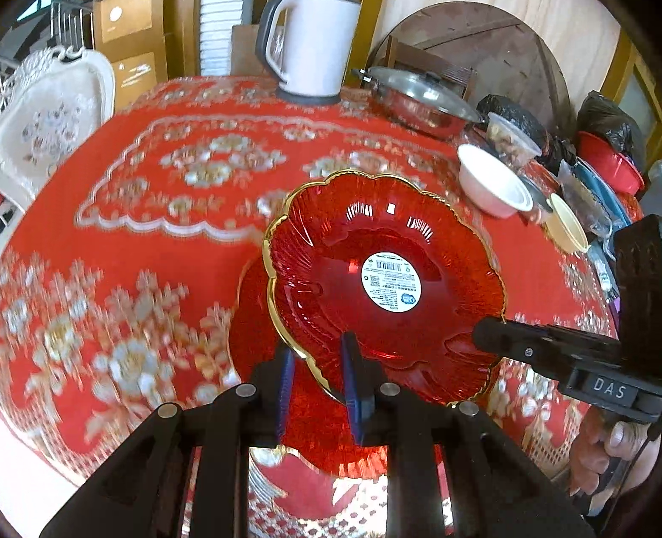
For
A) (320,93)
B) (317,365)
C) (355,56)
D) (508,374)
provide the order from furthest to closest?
(355,56) > (320,93) > (508,374) > (317,365)

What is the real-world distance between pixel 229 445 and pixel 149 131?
483 mm

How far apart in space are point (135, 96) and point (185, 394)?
1.255 m

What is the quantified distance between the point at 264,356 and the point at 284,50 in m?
0.515

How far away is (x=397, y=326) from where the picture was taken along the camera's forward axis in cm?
14.8

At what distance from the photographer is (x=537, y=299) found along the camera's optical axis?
11.07 inches

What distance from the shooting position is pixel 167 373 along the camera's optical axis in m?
0.158

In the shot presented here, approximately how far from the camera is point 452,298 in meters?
0.167

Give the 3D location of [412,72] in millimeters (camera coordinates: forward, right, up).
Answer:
(467, 198, 460)

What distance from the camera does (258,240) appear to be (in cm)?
24.0

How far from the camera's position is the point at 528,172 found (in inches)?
21.44

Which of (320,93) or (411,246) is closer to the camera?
(411,246)

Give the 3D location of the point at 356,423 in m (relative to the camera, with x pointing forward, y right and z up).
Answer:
(0.069, 0.008, -0.047)

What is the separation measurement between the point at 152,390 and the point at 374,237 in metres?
0.198

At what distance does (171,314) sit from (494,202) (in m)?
0.407

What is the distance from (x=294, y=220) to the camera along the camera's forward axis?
5.71 inches

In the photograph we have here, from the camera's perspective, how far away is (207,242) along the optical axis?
22.7cm

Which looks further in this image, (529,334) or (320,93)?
(320,93)

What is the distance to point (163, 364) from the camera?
160 millimetres

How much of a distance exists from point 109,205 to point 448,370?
1.240 feet

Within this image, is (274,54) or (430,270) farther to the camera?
(274,54)

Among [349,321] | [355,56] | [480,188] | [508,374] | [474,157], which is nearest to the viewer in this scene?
[349,321]

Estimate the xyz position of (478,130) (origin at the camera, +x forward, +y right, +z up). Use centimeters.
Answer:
(56.0, 40.9, 37.6)
